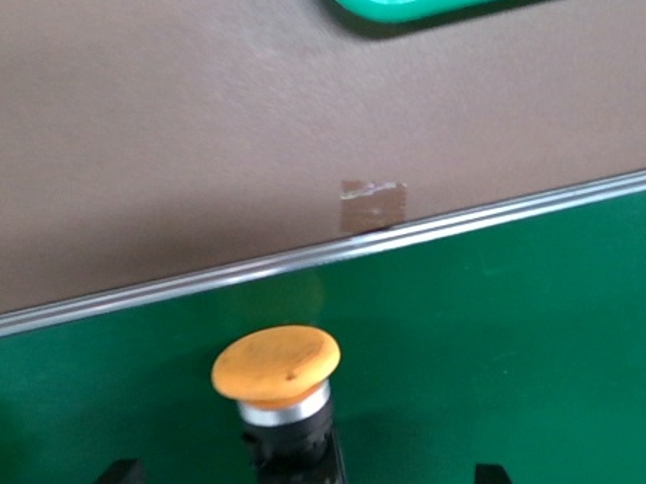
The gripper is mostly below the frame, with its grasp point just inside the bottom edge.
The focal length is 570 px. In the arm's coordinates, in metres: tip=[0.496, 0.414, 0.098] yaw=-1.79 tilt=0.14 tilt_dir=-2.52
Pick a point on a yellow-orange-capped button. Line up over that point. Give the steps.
Yellow-orange-capped button: at (275, 366)
Going straight down, the gripper lands at: (312, 456)
Gap right in the picture ~ -0.010 m
Gap up in the picture ~ 0.028 m
Picture right, in the arm's axes = (cos(yaw), sin(yaw)) = (cos(-1.79), sin(-1.79)) = (-0.217, -0.976)
Picture up, in the arm's axes = (-sin(yaw), cos(yaw)) = (0.976, -0.217)
Move = gap right * picture right + gap up * picture up = -0.010 * (-0.217, -0.976) + 0.028 * (0.976, -0.217) = (0.029, 0.004) m
Goal = tip + move = (0.496, 0.414) + (0.029, 0.004) = (0.525, 0.418) m
Distance to move = sqrt(0.029**2 + 0.004**2) = 0.029 m
Lined up already (within 0.02 m)? 0.029 >= 0.02, so no
